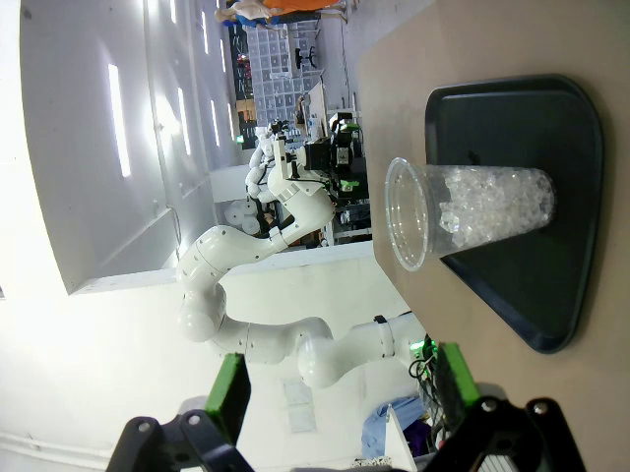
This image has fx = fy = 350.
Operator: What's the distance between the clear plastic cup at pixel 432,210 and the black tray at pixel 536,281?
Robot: Approximately 17.8 centimeters
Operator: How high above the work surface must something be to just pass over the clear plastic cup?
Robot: Approximately 15.1 centimeters
